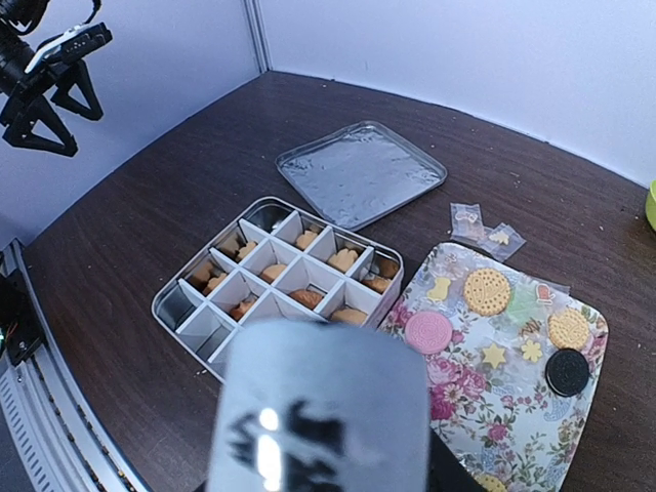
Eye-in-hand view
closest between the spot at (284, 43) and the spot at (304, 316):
the spot at (304, 316)
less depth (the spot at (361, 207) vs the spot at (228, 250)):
the spot at (228, 250)
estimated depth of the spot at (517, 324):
29.7 centimetres
